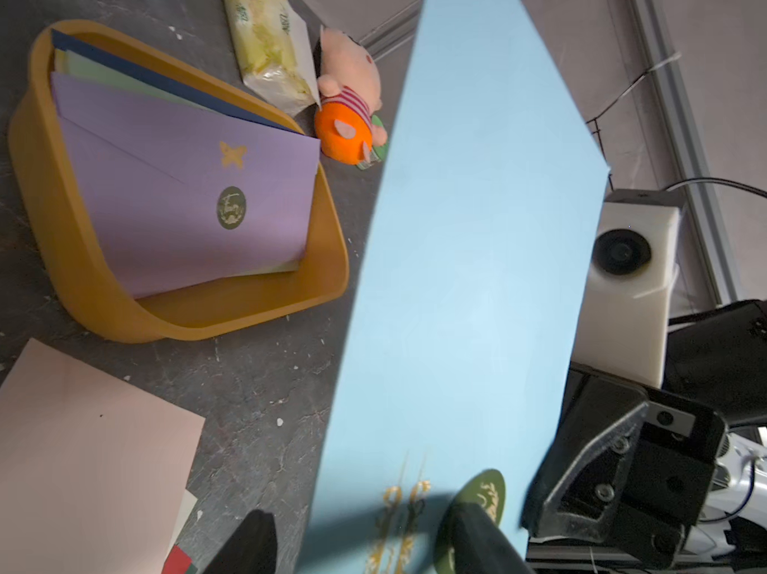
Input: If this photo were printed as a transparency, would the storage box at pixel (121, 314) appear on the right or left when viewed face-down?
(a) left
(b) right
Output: (b) right
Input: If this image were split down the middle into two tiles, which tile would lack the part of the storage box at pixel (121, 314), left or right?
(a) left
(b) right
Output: (b) right
